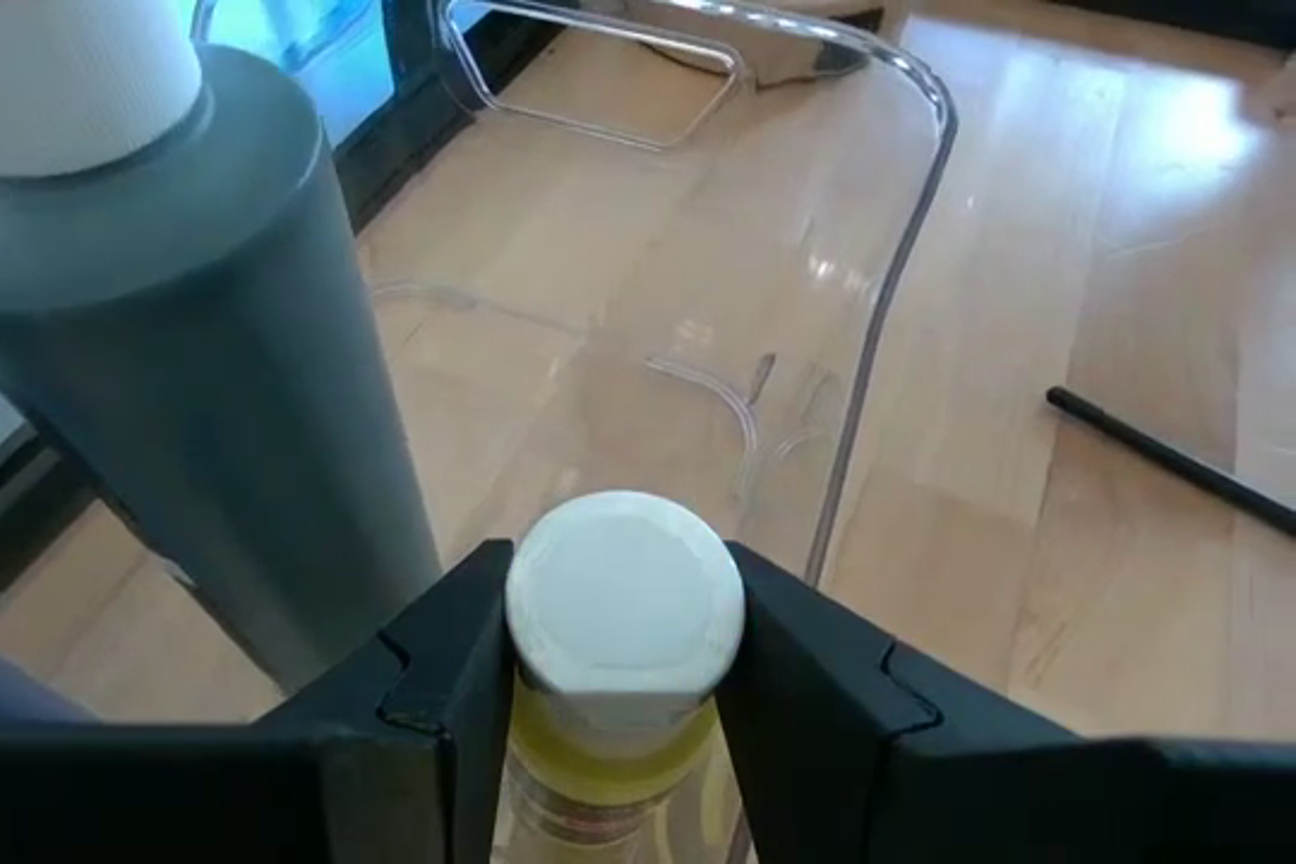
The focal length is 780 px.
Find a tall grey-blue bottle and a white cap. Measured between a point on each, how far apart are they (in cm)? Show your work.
Tall grey-blue bottle: at (130, 267), depth ≈ 7.5 cm
White cap: at (44, 85), depth ≈ 6.8 cm
Gap in the image plane ≈ 1.5 cm
Depth gap = 7.5 − 6.8 = 0.7 cm
Straight-line distance = √(gap in the image plane² + depth gap²) = √(1.5² + 0.7²) = 1.7 cm
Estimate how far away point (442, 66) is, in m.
0.324
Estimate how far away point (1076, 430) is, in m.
0.232
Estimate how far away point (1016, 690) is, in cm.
18.8
